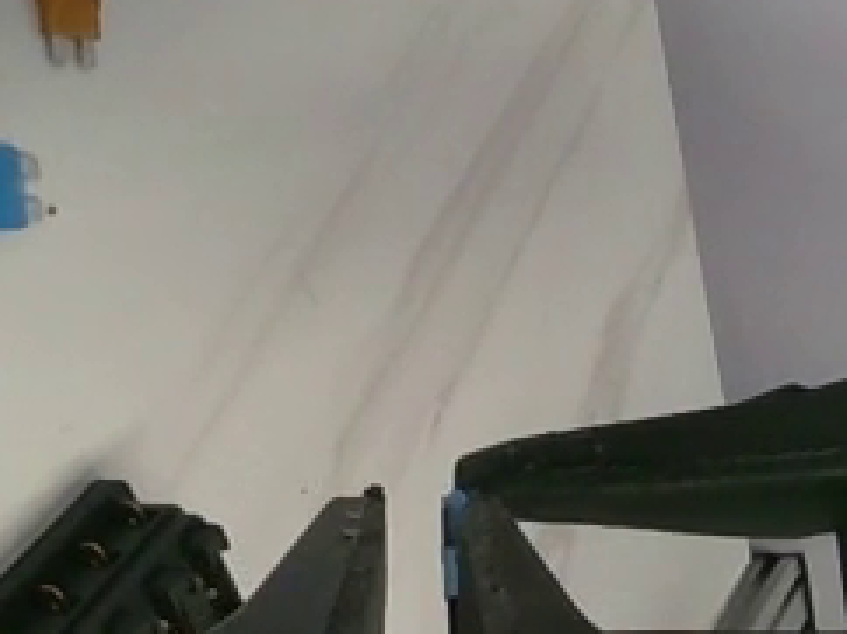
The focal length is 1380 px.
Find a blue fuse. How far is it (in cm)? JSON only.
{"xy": [5, 173], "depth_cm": 30.4}
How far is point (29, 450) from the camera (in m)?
0.306
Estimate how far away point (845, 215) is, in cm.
70.0
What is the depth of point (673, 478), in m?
0.162
